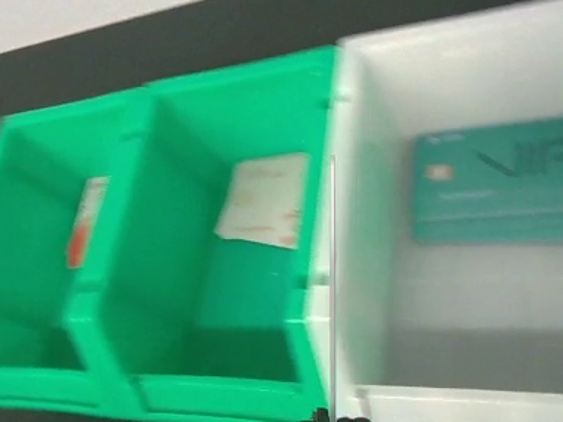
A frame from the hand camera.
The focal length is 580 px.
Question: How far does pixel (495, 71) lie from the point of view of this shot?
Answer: 0.271 m

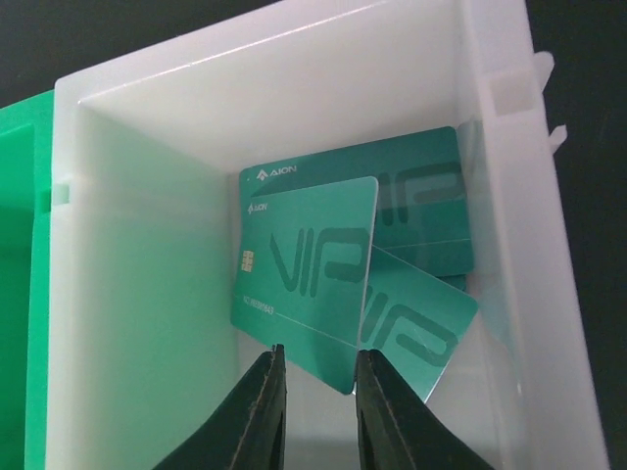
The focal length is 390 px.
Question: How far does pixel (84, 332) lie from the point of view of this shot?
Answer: 0.099 m

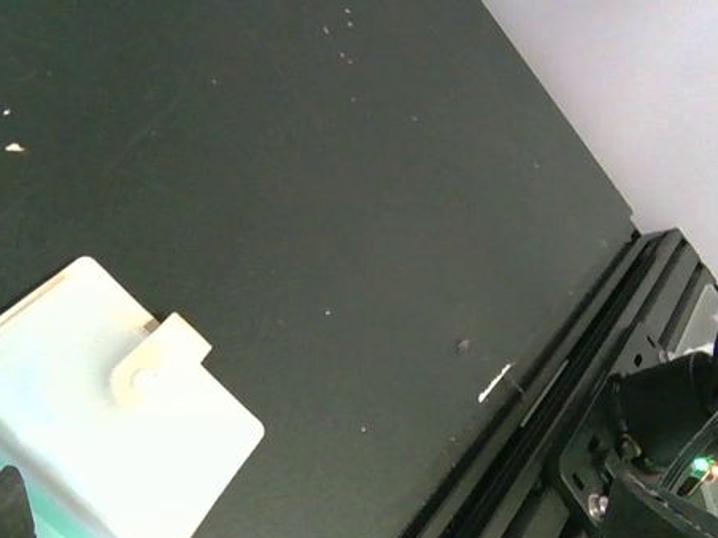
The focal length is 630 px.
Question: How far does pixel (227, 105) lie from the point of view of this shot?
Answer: 0.337 m

